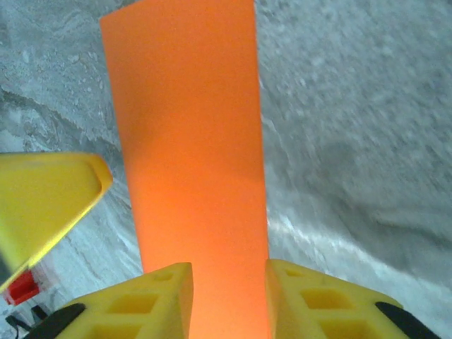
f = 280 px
> In the tool frame, what's the up-or-down component of the offset to the orange sheet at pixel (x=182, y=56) from the tool axis? Tell me briefly.
Just 65 millimetres up.
> What distance along the pointing axis separates the jaws from the orange sheet? Answer in a sentence.
The orange sheet is 67 millimetres ahead.
> Is the gripper to the left of the orange sheet in the image? Answer yes or no.
No.
